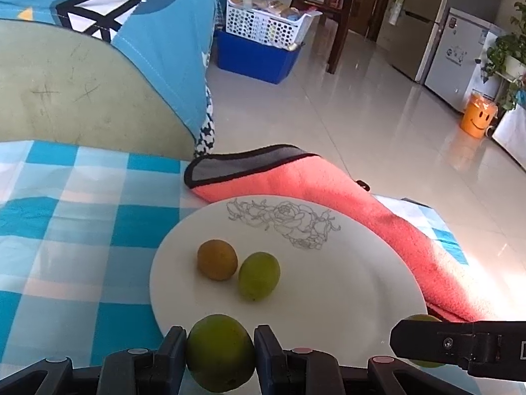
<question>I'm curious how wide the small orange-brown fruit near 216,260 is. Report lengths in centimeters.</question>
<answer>Around 2.9 cm across.</answer>
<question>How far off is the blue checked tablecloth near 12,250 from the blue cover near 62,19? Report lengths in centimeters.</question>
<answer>Around 22.1 cm.</answer>
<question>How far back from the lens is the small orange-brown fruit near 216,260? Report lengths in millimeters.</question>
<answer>The small orange-brown fruit near 216,260 sits about 255 mm away.</answer>
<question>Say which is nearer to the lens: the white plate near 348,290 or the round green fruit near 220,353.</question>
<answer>The round green fruit is nearer.</answer>
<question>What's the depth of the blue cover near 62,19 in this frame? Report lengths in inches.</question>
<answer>It's roughly 11.3 in from the lens.</answer>
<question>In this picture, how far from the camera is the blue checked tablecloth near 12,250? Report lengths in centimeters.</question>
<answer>Its depth is about 26.2 cm.</answer>
